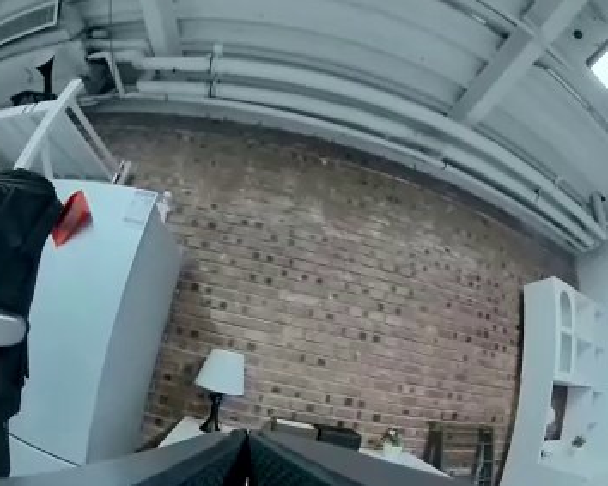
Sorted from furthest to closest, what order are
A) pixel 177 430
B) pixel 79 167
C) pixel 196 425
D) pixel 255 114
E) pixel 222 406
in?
pixel 255 114
pixel 79 167
pixel 222 406
pixel 196 425
pixel 177 430

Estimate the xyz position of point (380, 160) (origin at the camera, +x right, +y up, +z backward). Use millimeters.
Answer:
(514, 558, -1792)

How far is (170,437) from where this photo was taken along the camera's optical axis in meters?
0.659

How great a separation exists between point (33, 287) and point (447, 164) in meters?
2.035

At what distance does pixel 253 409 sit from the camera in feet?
3.389

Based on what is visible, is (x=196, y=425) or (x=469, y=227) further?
(x=469, y=227)

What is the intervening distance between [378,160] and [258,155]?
0.789 metres

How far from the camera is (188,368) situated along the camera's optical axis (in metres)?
1.040

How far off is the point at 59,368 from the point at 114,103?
1.879m

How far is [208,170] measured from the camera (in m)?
1.480

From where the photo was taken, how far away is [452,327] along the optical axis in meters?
1.445

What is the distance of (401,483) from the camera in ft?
0.189

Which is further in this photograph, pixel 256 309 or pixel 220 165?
pixel 220 165

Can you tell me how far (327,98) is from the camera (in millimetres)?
1498

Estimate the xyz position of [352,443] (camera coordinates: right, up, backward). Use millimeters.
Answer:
(261, -876, -952)

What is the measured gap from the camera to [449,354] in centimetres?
137.5

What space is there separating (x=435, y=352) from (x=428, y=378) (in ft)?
0.498

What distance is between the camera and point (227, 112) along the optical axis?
5.407 ft

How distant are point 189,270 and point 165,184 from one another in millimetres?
556

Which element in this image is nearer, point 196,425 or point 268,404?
point 196,425

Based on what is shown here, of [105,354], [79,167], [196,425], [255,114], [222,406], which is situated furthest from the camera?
[255,114]

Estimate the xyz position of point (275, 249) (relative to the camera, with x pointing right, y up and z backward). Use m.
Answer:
(-0.146, -0.034, -1.372)

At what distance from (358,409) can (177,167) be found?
1.684m
